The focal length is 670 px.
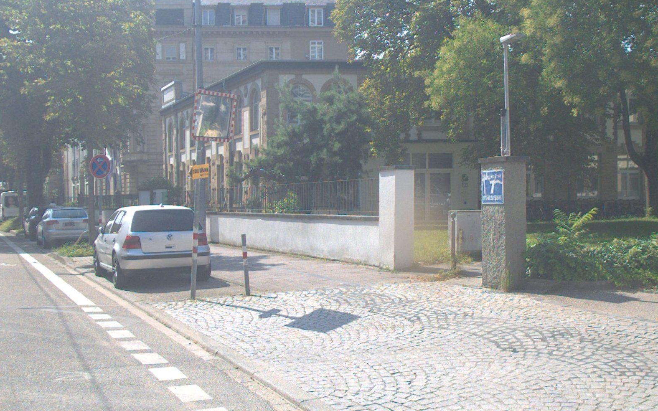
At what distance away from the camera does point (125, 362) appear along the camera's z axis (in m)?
6.39

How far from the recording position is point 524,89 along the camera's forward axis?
18963 millimetres

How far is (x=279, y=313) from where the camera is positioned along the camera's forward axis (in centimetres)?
924

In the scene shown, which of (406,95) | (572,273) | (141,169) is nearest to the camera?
(572,273)

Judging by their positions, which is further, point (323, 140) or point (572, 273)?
point (323, 140)

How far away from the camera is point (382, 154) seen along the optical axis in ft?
105

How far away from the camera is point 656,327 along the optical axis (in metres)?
7.33

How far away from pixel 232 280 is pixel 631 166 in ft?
93.7

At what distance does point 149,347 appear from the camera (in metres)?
7.18

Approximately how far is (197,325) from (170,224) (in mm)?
3851

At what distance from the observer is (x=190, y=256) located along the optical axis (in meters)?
12.2

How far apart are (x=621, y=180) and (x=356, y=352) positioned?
3166 centimetres

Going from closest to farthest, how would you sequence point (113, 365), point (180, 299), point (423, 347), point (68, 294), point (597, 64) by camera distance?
point (113, 365), point (423, 347), point (180, 299), point (68, 294), point (597, 64)

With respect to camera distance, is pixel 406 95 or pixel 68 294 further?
pixel 406 95

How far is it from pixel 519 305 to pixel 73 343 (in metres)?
5.54

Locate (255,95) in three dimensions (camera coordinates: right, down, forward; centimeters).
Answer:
(-394, -562, 3611)

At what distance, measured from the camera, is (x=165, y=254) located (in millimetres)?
11931

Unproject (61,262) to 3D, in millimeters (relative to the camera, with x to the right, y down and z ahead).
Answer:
(-7458, 1502, 18970)

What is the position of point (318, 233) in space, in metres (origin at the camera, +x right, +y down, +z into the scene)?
(-0.25, 0.63, 15.88)

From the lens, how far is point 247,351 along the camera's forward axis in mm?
7064

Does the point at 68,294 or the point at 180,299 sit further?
the point at 68,294

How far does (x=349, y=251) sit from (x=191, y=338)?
700 cm

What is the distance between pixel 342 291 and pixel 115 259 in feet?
14.1
